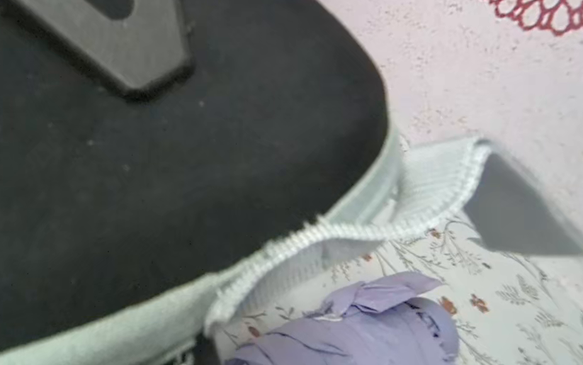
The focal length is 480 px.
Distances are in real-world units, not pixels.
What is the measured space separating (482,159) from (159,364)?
6.5 cm

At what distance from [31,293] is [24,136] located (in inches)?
1.07

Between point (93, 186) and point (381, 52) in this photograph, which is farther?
point (381, 52)

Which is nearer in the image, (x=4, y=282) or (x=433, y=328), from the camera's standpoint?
(x=4, y=282)

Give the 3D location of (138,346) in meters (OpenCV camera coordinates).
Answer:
(-0.024, 0.023, 0.075)

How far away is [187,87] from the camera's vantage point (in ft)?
0.311

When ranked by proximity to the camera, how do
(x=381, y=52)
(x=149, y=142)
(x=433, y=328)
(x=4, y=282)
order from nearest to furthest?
(x=4, y=282), (x=149, y=142), (x=433, y=328), (x=381, y=52)

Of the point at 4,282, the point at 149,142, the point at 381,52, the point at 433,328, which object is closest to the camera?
the point at 4,282

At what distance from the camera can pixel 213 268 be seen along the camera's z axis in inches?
3.16

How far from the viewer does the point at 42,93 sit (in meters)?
0.083

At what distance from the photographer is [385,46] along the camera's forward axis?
0.714 metres

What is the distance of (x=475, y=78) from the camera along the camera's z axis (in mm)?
641

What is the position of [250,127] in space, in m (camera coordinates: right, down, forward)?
(-0.008, -0.010, 0.092)

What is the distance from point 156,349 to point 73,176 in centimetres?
2.9

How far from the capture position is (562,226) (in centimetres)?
10.7

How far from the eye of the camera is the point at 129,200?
77mm

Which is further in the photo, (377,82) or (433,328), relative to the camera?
(433,328)

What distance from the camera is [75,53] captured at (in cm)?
8.7

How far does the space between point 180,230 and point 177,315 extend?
12 mm

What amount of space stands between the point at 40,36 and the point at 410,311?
1.004 ft

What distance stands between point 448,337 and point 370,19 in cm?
48.1

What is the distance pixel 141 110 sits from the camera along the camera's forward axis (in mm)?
89

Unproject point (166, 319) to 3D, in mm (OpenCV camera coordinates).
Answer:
(-20, 19, 76)
